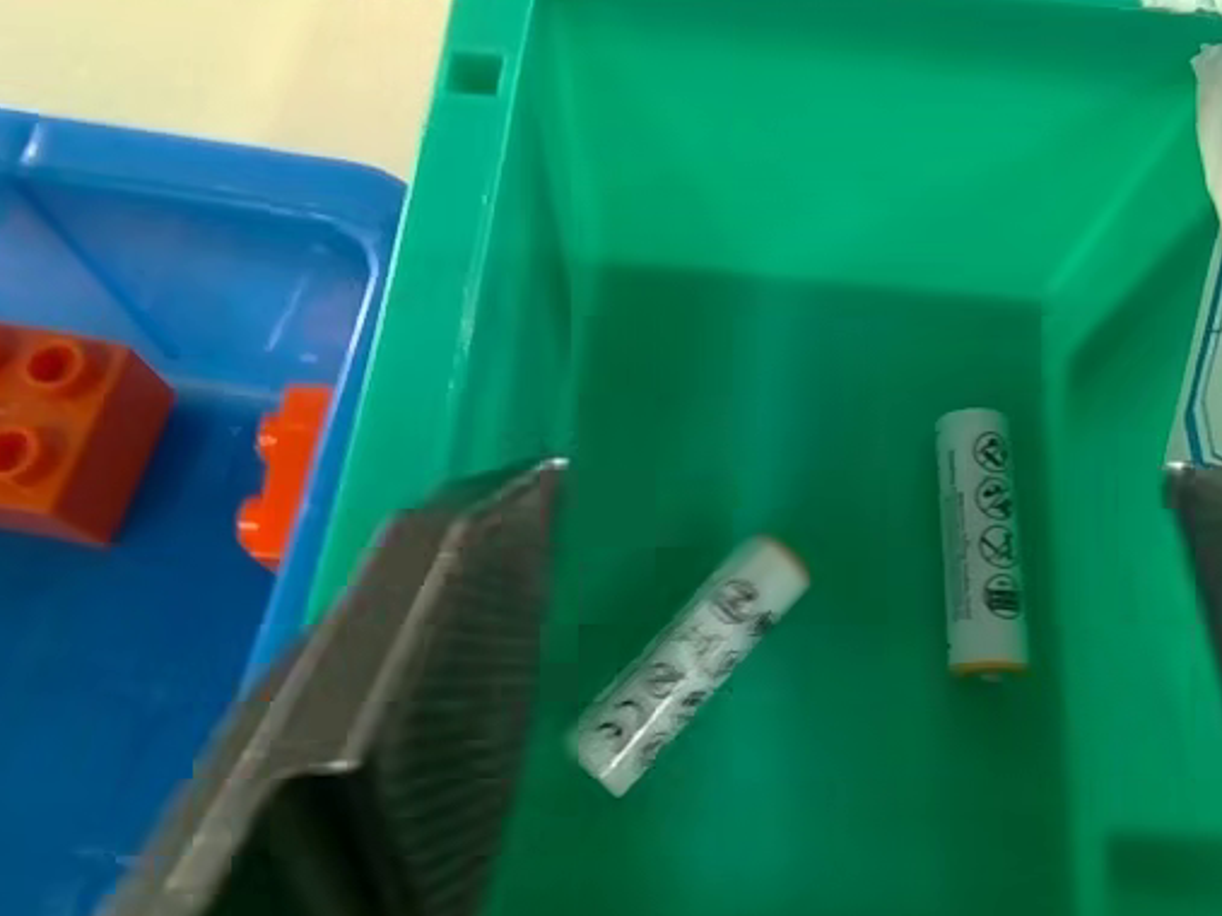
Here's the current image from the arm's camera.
If the image were flipped so that left becomes right, which side of the battery at pixel <639, 714> would the orange brick at pixel <66, 413> be on, right or left?
Answer: right
If the arm adds an item to the right end of the row formed by the battery at pixel <639, 714> and the orange brick at pixel <66, 413>, which one does it go next to, the battery at pixel <639, 714> or the orange brick at pixel <66, 413>?
Answer: the battery
